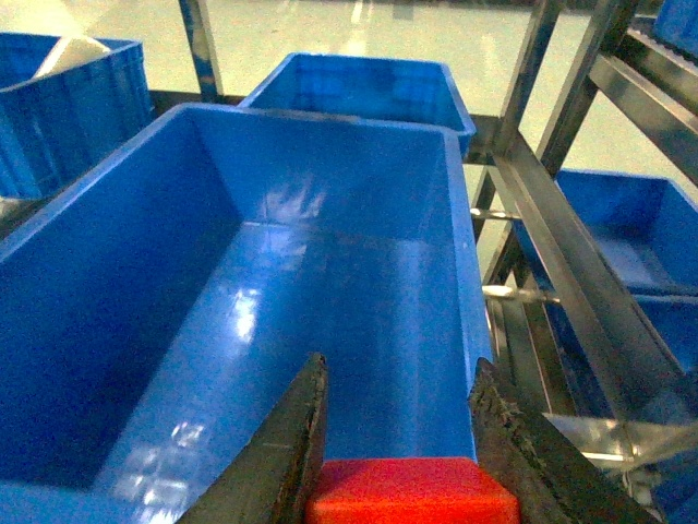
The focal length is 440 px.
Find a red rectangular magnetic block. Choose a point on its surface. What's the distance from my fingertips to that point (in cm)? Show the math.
Where the fingertips would meet: at (395, 370), depth ≈ 10.1 cm
Red rectangular magnetic block: at (409, 491), depth ≈ 6.9 cm
Forward = object depth - fingertip depth = 6.9 - 10.1 = -3.2 cm
Right of the fingertips ≈ 0.0 cm
Down from the fingertips ≈ 1.2 cm
Straight-line distance = sqrt(forward^2 + right^2 + down^2) = sqrt((-3.2)^2 + 0.0^2 + 1.2^2) = 3.4 cm
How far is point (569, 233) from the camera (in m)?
0.658
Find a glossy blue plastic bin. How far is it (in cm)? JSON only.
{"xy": [273, 284], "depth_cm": 55.9}
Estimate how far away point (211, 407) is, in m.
0.419
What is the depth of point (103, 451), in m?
0.379
